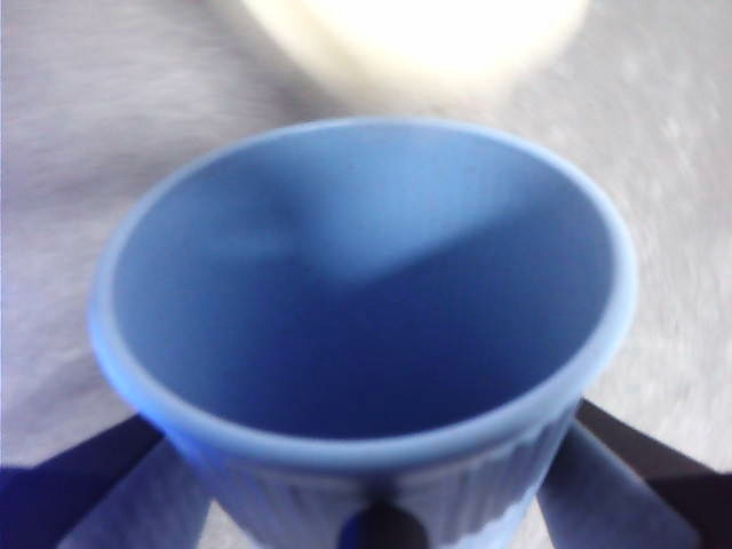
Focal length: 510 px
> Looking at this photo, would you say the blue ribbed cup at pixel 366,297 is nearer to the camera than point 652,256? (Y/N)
Y
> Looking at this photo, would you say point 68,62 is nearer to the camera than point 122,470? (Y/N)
N
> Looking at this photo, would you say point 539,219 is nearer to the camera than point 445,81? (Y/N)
Y
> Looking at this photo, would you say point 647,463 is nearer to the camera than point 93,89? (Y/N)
Y
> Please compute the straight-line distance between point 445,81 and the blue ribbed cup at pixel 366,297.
approx. 14.6cm
